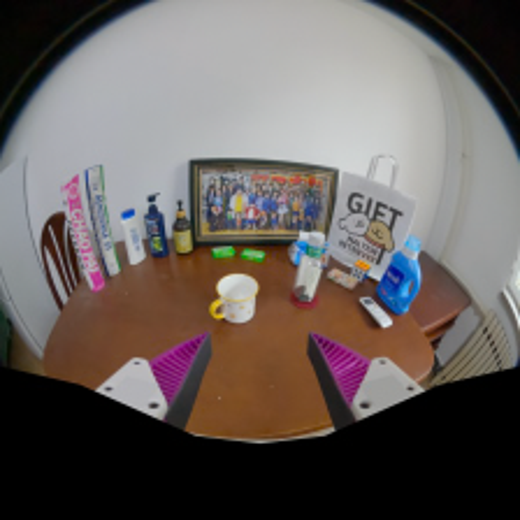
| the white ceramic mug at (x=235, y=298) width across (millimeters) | 78 |
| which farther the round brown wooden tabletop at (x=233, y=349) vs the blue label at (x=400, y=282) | blue label |
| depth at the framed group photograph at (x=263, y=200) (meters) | 0.77 |
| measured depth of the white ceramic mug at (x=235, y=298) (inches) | 17 |
